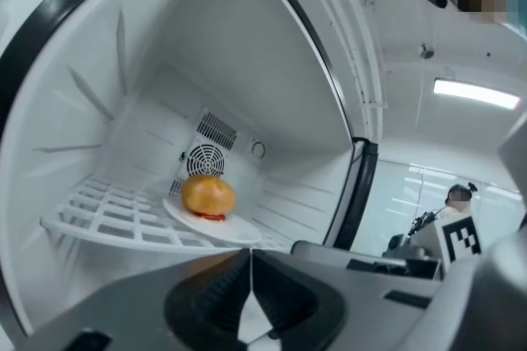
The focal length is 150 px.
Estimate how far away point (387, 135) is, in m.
2.18
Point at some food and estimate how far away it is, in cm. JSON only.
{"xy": [208, 196], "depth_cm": 19.3}
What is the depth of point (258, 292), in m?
0.10
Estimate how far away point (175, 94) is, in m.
0.23
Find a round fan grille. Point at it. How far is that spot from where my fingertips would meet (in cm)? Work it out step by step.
Where the fingertips would meet: pixel (262, 245), depth ~ 11.0 cm
Round fan grille: pixel (206, 160), depth ~ 28.9 cm
Ahead = object depth - fingertip depth = 28.9 - 11.0 = 17.9 cm
Right of the fingertips ~ -9.9 cm
Down from the fingertips ~ -8.6 cm
Straight-line distance = sqrt(ahead**2 + right**2 + down**2) = sqrt(17.9**2 + (-9.9)**2 + (-8.6)**2) = 22.2 cm
